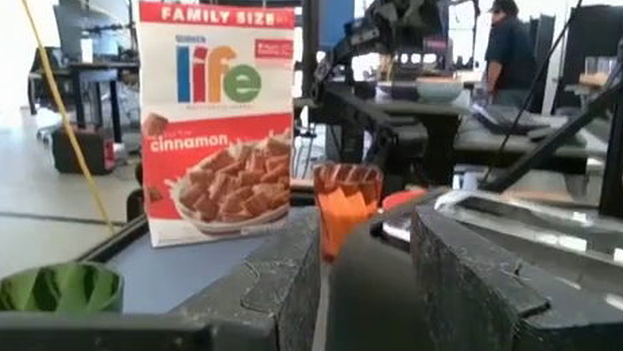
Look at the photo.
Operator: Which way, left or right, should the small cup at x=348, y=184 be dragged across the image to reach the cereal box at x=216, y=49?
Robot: left
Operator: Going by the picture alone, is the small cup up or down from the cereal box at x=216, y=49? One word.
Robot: down
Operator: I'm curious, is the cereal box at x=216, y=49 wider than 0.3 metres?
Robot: no
